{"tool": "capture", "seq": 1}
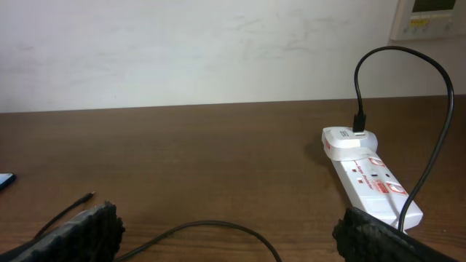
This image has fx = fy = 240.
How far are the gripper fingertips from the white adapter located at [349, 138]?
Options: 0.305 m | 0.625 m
0.305 m
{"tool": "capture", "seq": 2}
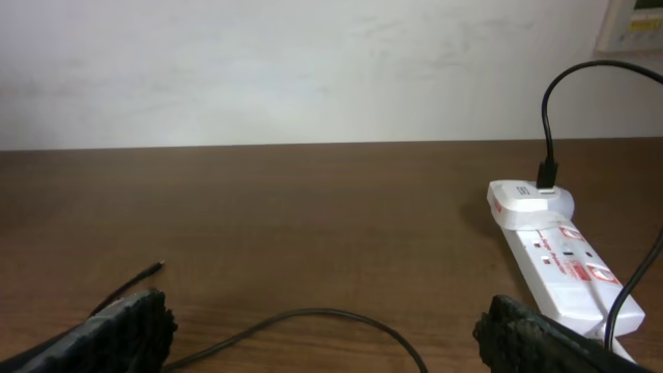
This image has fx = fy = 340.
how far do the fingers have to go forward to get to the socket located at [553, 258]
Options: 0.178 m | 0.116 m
0.178 m
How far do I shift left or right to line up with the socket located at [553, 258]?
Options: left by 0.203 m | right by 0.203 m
right by 0.203 m
